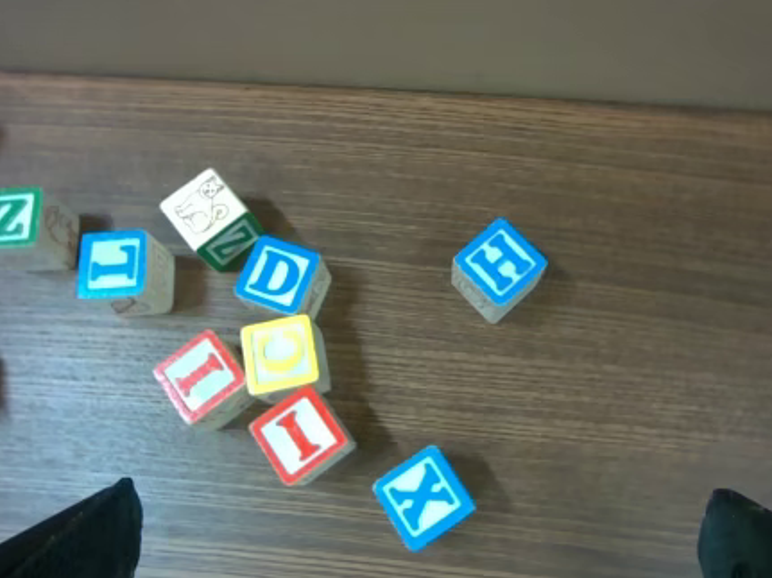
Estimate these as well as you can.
Dragging a cursor across the photo from the left edge to the right edge, which would it pass first, the blue-lettered cube located at (285, 278) or the blue-faced cube located at (423, 500)?
the blue-lettered cube

To make the blue-lettered cube located at (285, 278)'s bounding box enclose the blue-faced cube located at (423, 500) as well, do you extend it on the left or right side?
right

